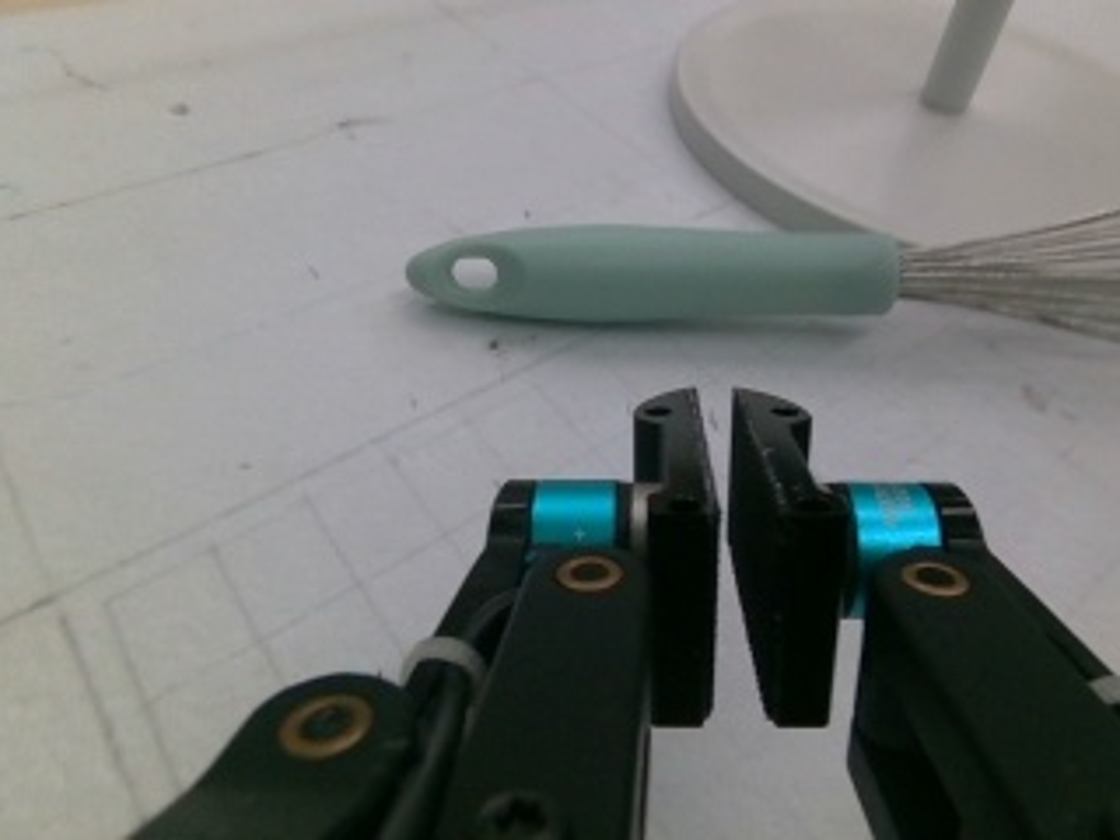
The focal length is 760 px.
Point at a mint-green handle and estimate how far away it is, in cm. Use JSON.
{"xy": [670, 274], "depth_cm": 19.8}
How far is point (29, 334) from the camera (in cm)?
18.5
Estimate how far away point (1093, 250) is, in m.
0.24
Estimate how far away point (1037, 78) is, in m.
0.32
